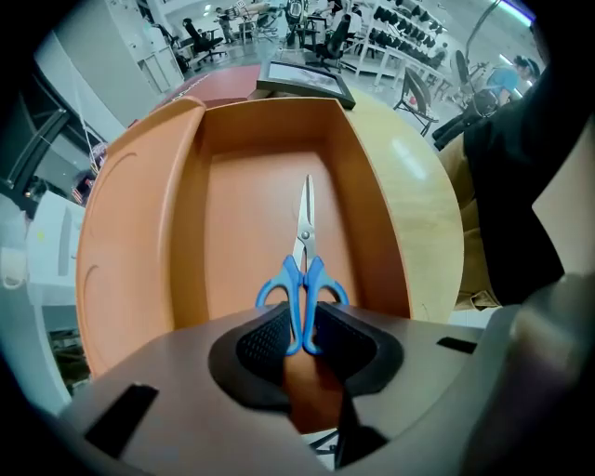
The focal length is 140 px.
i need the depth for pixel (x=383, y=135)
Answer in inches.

About 6 inches from the camera.

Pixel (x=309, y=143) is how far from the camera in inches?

6 inches from the camera.

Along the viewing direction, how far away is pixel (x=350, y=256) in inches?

Estimated at 5 inches.

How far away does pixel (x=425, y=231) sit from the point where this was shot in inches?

Depth: 5 inches.

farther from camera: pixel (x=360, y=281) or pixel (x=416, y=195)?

The farther one is pixel (x=416, y=195).

